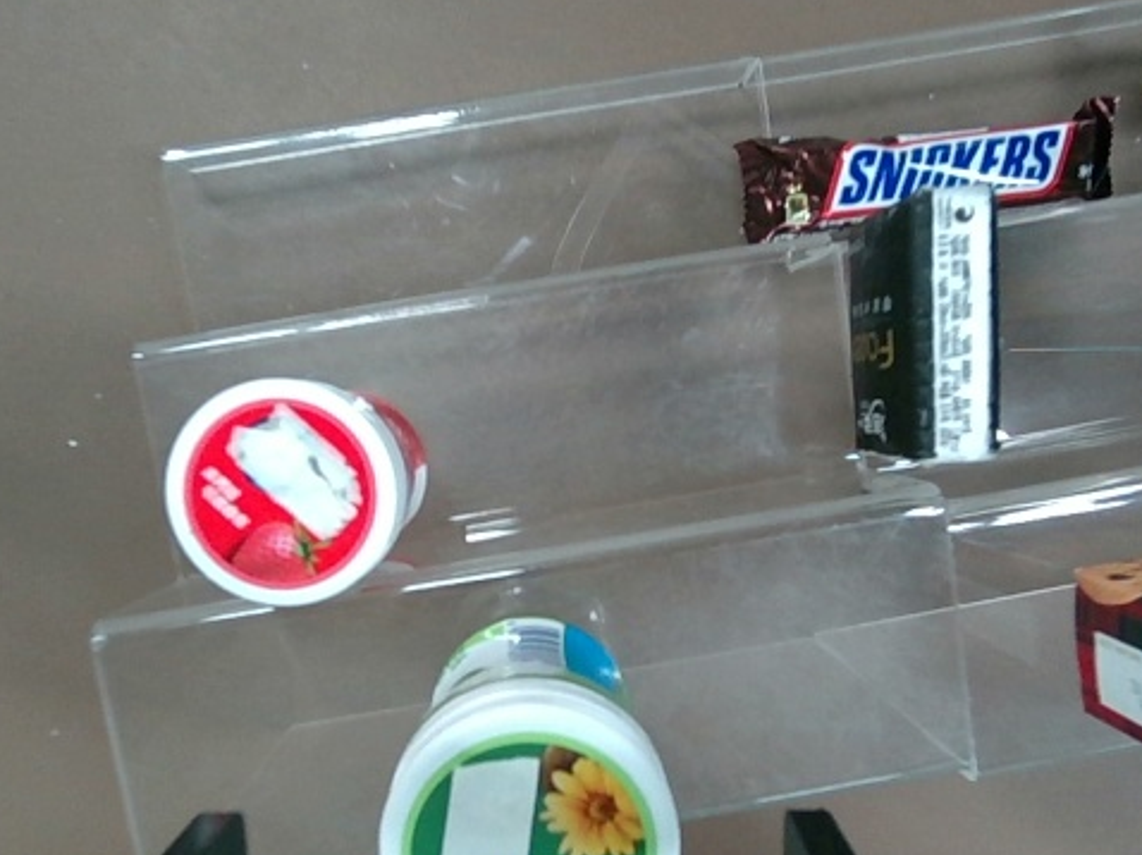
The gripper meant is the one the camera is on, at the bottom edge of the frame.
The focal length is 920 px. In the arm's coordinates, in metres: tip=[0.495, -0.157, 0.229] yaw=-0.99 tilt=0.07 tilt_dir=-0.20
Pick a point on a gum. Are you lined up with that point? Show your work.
Gum: pixel (529, 832)
Spot straight below the gripper: (520, 811)
Gap right in the image ≈ 0.001 m
Gap up in the image ≈ -0.003 m
Image right, in the arm's axes = (cos(yaw), sin(yaw)) = (cos(-0.99), sin(-0.99)) = (0.549, -0.836)
Image up, in the arm's axes = (-sin(yaw), cos(yaw)) = (0.836, 0.549)
Move = gap right * image right + gap up * image up = 0.001 * (0.549, -0.836) + (-0.003) * (0.836, 0.549) = (-0.002, -0.002) m
New position = tip + move = (0.495, -0.157) + (-0.002, -0.002) = (0.493, -0.159) m
Length of the move = sqrt((-0.002)^2 + (-0.002)^2) = 0.003 m
Lined up (within 0.02 m)? 0.003 < 0.02, so yes
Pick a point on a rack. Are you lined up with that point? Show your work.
Rack: pixel (591, 552)
Spot straight below the gripper: (520, 811)
Gap right in the image ≈ 0.019 m
Gap up in the image ≈ 0.033 m
Image right, in the arm's axes = (cos(yaw), sin(yaw)) = (cos(-0.99), sin(-0.99)) = (0.549, -0.836)
Image up, in the arm's axes = (-sin(yaw), cos(yaw)) = (0.836, 0.549)
Move = gap right * image right + gap up * image up = 0.019 * (0.549, -0.836) + 0.033 * (0.836, 0.549) = (0.038, 0.002) m
New position = tip + move = (0.495, -0.157) + (0.038, 0.002) = (0.533, -0.155) m
Length of the move = sqrt(0.038^2 + 0.002^2) = 0.038 m
Lined up (within 0.02 m)? 0.038 >= 0.02, so no
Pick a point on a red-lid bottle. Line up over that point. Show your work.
Red-lid bottle: pixel (292, 490)
Spot straight below the gripper: (520, 811)
Gap right in the image ≈ -0.052 m
Gap up in the image ≈ 0.053 m
Image right, in the arm's axes = (cos(yaw), sin(yaw)) = (cos(-0.99), sin(-0.99)) = (0.549, -0.836)
Image up, in the arm's axes = (-sin(yaw), cos(yaw)) = (0.836, 0.549)
Move = gap right * image right + gap up * image up = -0.052 * (0.549, -0.836) + 0.053 * (0.836, 0.549) = (0.016, 0.073) m
New position = tip + move = (0.495, -0.157) + (0.016, 0.073) = (0.511, -0.084) m
Length of the move = sqrt(0.016^2 + 0.073^2) = 0.075 m
Already lined up (within 0.02 m)? 0.075 >= 0.02, so no
